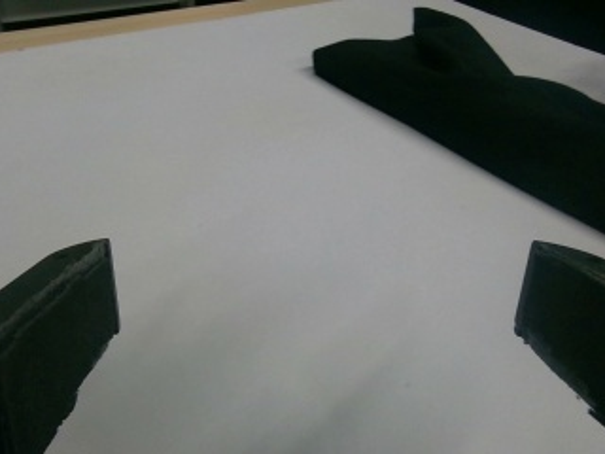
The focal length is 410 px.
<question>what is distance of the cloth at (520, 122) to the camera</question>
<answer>Approximately 299 mm.</answer>
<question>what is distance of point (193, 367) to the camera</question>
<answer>Approximately 162 mm.</answer>
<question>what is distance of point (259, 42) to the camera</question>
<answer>Approximately 407 mm.</answer>
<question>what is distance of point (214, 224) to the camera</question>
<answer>Approximately 220 mm.</answer>
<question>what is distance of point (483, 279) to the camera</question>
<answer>Approximately 223 mm.</answer>
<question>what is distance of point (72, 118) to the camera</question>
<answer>Approximately 268 mm.</answer>
